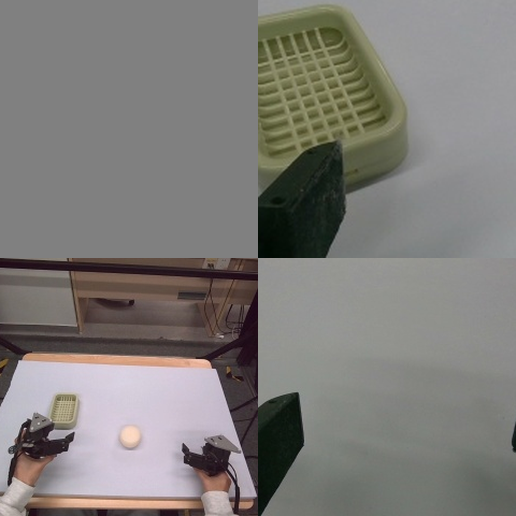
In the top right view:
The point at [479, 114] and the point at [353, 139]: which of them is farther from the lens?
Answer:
The point at [479, 114]
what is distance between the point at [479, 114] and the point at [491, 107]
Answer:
1.2 centimetres
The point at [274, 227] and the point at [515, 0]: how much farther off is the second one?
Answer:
22.3 centimetres
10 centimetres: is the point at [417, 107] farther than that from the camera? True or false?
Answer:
True
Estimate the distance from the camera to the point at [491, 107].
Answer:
21.4 centimetres
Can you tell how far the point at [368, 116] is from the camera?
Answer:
19.3 centimetres
